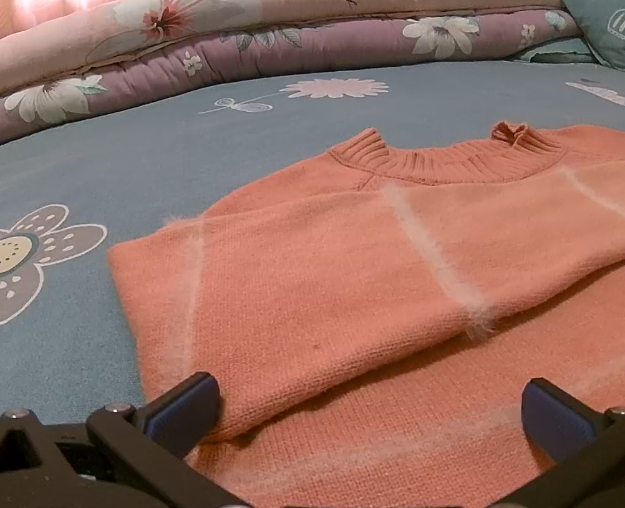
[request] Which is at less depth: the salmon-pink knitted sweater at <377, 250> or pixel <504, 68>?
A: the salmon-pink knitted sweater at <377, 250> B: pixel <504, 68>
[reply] A: the salmon-pink knitted sweater at <377, 250>
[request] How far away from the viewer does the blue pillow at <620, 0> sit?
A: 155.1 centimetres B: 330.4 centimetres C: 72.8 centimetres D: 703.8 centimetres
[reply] C: 72.8 centimetres
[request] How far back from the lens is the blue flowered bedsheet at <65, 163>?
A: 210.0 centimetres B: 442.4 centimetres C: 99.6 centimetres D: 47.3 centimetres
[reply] D: 47.3 centimetres
